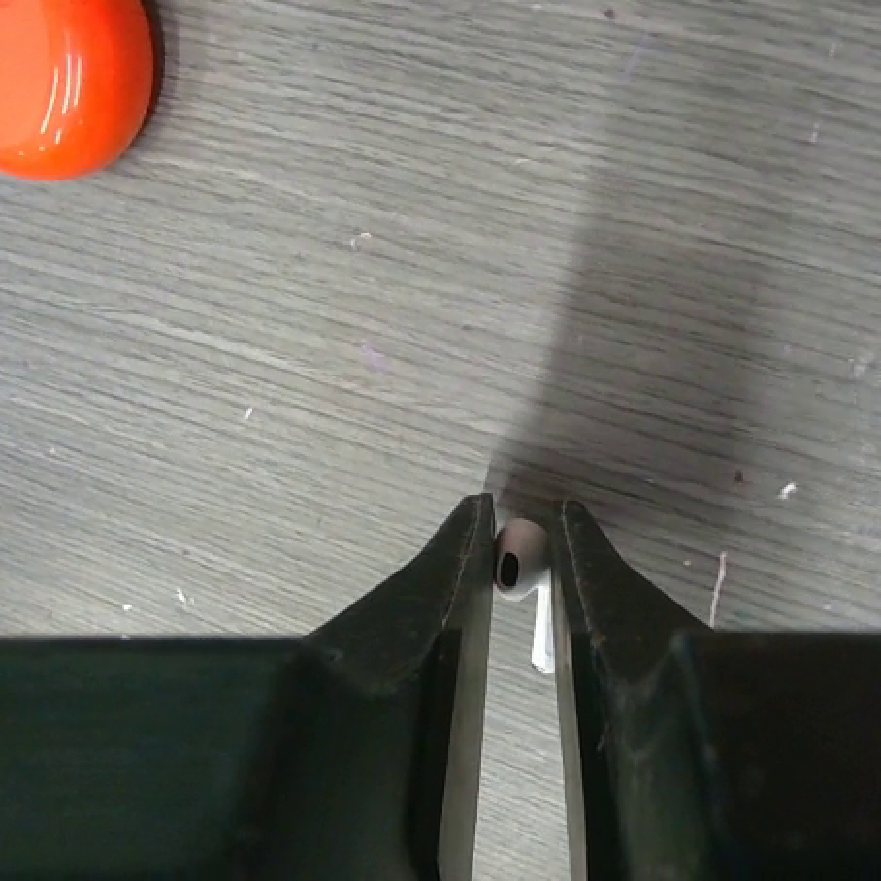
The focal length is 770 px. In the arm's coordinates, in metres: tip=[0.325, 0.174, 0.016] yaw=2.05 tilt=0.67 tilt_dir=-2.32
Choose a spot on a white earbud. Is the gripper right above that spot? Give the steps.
White earbud: pixel (524, 571)
Going straight down, the gripper lands at: (521, 515)
Error right in the picture ~ 0.003 m
Error up in the picture ~ -0.007 m
Picture right, in the arm's axes = (cos(yaw), sin(yaw)) = (cos(2.05), sin(2.05)) = (-0.461, 0.887)
Picture up, in the arm's axes = (-sin(yaw), cos(yaw)) = (-0.887, -0.461)
Move = error right * picture right + error up * picture up = 0.003 * (-0.461, 0.887) + (-0.007) * (-0.887, -0.461) = (0.005, 0.006) m
Goal = tip + move = (0.325, 0.174) + (0.005, 0.006) = (0.330, 0.180) m
Length of the move = sqrt(0.005**2 + 0.006**2) = 0.008 m
Lined up (within 0.02 m)? 0.008 < 0.02, so yes
